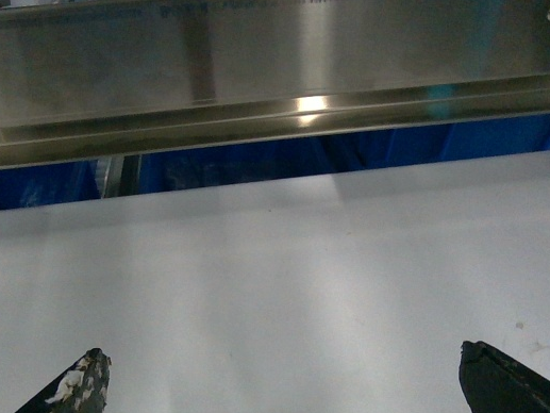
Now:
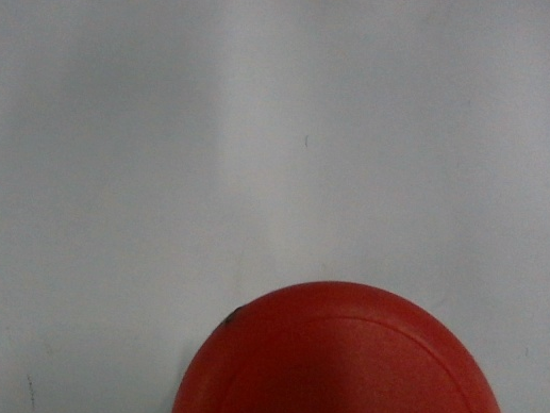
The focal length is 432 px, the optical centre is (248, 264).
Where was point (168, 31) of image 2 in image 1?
[148, 328]
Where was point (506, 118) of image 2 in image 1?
[319, 336]
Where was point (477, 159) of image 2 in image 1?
[307, 362]
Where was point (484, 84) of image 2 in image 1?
[306, 320]
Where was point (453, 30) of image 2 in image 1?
[287, 294]
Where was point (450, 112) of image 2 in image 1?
[291, 339]
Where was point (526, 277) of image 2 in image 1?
out of view
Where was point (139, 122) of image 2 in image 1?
[142, 381]
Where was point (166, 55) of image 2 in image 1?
[149, 342]
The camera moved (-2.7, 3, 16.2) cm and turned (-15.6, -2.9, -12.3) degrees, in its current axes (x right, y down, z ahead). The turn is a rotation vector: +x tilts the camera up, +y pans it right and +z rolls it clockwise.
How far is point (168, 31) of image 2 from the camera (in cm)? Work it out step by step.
Same point in image 1: (148, 328)
Lens distortion: small
Without the rotation = (148, 328) rotated by (15.6, 2.9, 12.3) degrees = (172, 190)
Disparity in y = 190 - 31 = 159 px
Pixels from centre = 190 - 264 = -74 px
Depth = (focal length · move down - pixels from centre · move ahead) / disparity = (432 · 3 - (-74) · 16.2) / 159 = (1296 - (-1198.8)) / 159 = 2494.8 / 159 = 15.7 cm
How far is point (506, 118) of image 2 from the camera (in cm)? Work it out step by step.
Same point in image 1: (319, 336)
Lens distortion: small
Without the rotation = (319, 336) rotated by (15.6, 2.9, 12.3) degrees = (336, 234)
Disparity in x = 336 - 506 = -170 px
Pixels from centre = 336 - 248 = 88 px
Depth = (focal length · move right - pixels from centre · move ahead) / disparity = (432 · (-2.7) - 88 · 16.2) / (-170) = (-1166.4 - 1425.6) / (-170) = -2592 / (-170) = 15.2 cm
